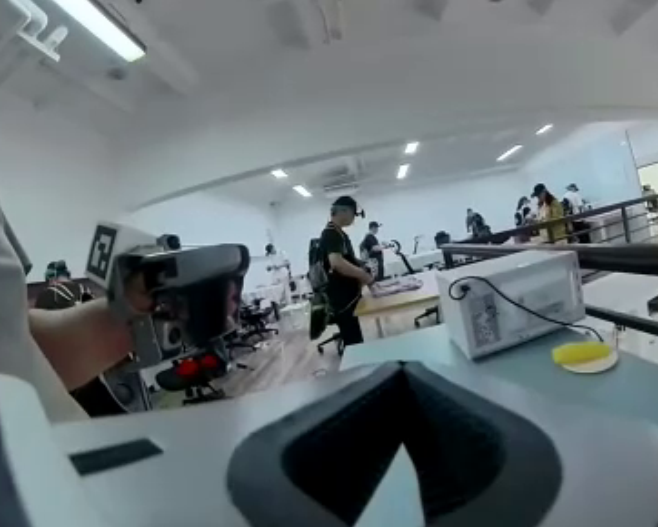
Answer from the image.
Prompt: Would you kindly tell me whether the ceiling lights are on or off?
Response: They are on.

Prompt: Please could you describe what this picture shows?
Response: A wide-angle view from a gripper shows a tabletop with a white box, a black cable and a yellow object on a white round item, with several people standing and working in a large white room behind it.

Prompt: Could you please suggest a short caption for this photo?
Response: People work with handheld devices and headgear in a bright, white-walled room.

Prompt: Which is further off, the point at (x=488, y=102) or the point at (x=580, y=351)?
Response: The point at (x=488, y=102).

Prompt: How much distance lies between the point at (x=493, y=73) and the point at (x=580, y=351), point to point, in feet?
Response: 9.4 ft.

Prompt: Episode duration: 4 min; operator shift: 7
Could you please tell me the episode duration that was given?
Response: 4 min

